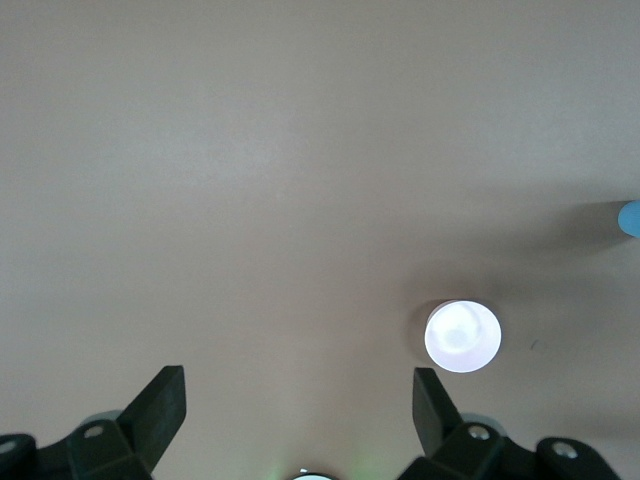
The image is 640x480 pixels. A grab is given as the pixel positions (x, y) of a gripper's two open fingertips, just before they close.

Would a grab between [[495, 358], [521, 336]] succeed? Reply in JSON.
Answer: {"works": false, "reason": "misses"}

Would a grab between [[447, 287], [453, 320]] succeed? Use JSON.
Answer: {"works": true}

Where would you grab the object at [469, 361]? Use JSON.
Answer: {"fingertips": [[463, 320], [490, 299]]}

